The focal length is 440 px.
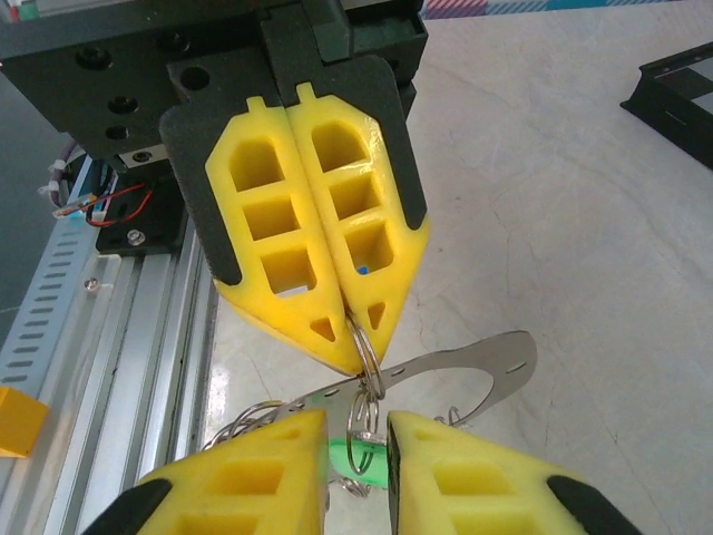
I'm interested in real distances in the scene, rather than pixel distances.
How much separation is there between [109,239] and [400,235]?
335 millimetres

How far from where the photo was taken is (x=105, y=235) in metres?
0.363

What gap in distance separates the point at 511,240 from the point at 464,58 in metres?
0.275

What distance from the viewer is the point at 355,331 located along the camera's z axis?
100mm

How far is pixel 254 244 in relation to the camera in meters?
0.094

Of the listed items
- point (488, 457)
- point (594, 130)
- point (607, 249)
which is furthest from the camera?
point (594, 130)

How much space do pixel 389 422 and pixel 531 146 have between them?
0.400m

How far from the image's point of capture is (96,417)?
28.7 centimetres

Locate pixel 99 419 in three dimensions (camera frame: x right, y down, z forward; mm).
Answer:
(-166, 100, 287)

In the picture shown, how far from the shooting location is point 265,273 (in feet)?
0.330

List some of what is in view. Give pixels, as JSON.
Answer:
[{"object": "curved silver metal strip", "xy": [490, 362]}, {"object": "green-headed key", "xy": [362, 463]}]

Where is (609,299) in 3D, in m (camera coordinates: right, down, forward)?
(0.190, 0.022, 0.319)

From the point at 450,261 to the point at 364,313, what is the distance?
10.08 inches

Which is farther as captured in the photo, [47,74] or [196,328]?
[196,328]

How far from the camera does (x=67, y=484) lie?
26.2 cm

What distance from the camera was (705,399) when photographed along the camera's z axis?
0.274 metres

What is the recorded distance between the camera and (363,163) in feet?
0.328

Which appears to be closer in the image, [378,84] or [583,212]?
[378,84]
